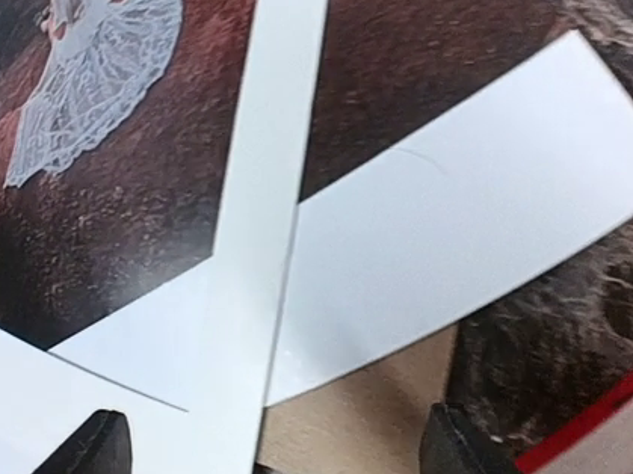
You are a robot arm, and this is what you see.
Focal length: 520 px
Q: In gripper-forward terms, how far away is the rectangular cutout at <274, 190> from the tips?
A: 0.070 m ahead.
Q: Is the gripper's aim off the rectangular cutout at <274, 190> by no more than 0.03 m?
A: Yes.
